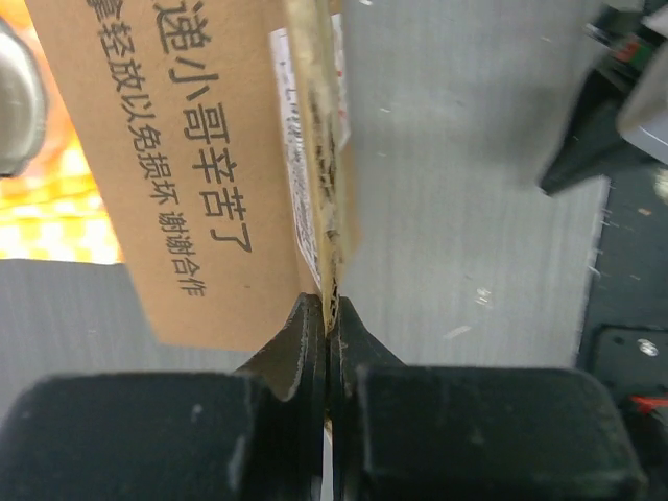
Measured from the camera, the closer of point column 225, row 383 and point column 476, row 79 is point column 225, row 383.
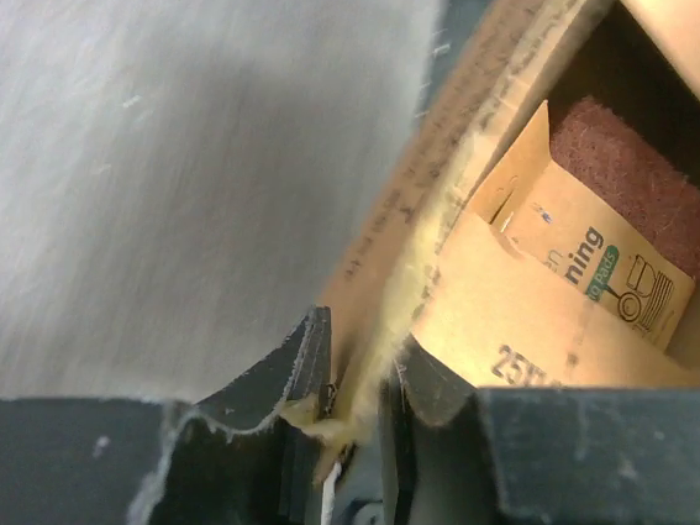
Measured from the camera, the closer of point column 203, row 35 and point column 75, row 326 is point column 75, row 326.
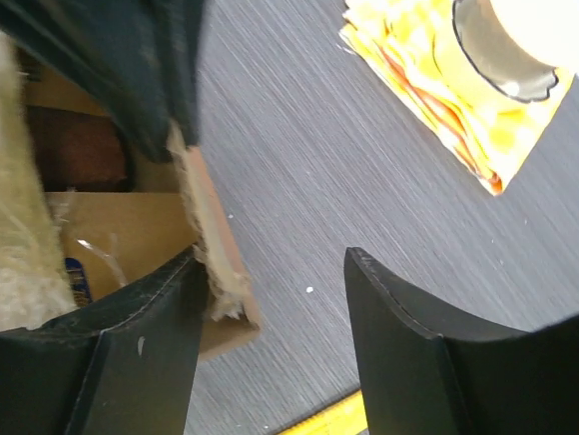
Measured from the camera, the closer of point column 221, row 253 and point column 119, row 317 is point column 119, row 317.
